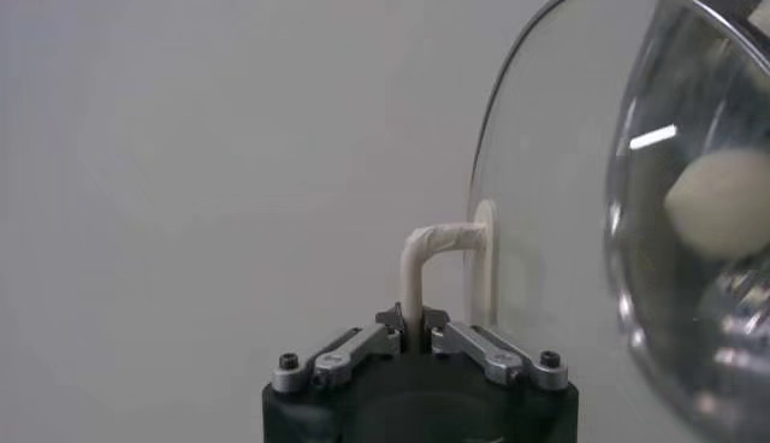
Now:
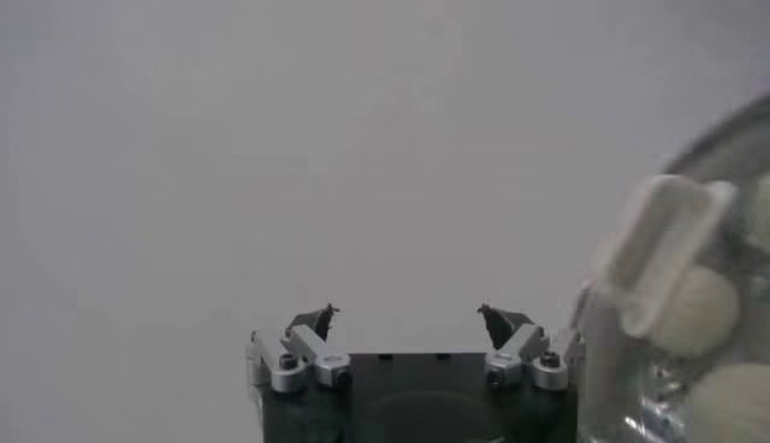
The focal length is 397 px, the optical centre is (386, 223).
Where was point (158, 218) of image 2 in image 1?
[144, 345]
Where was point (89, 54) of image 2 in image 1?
[18, 212]
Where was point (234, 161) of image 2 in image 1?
[197, 256]
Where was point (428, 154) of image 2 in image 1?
[385, 168]
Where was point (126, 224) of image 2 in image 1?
[115, 364]
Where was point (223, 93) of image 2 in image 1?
[161, 194]
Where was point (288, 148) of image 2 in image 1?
[245, 221]
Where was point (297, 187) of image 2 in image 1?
[270, 255]
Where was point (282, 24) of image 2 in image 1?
[193, 105]
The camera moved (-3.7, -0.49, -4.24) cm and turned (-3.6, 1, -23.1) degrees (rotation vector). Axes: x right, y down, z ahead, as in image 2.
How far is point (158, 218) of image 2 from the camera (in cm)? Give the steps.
In image 1: (144, 345)
Lens distortion: small
With the camera's turn undone = (144, 345) rotated by (3.6, -1, 23.1) degrees = (113, 215)
Disparity in x = 113 − 158 = -45 px
Pixels from centre = 113 − 386 = -273 px
Depth = (focal length × move right − pixels from centre × move ahead) ÷ disparity = (397 × (-3.7) − (-273) × (-4.24)) ÷ (-45) = (-1468.9 − 1157.52) ÷ (-45) = -2626.42 ÷ (-45) = 58.4 cm
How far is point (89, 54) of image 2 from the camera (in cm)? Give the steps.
In image 1: (18, 212)
Lens distortion: small
With the camera's turn undone = (18, 212) rotated by (3.6, -1, 23.1) degrees = (39, 37)
Disparity in x = 39 − 89 = -50 px
Pixels from centre = 39 − 386 = -347 px
Depth = (focal length × move right − pixels from centre × move ahead) ÷ disparity = (397 × (-3.7) − (-347) × (-4.24)) ÷ (-50) = (-1468.9 − 1471.28) ÷ (-50) = -2940.18 ÷ (-50) = 58.8 cm
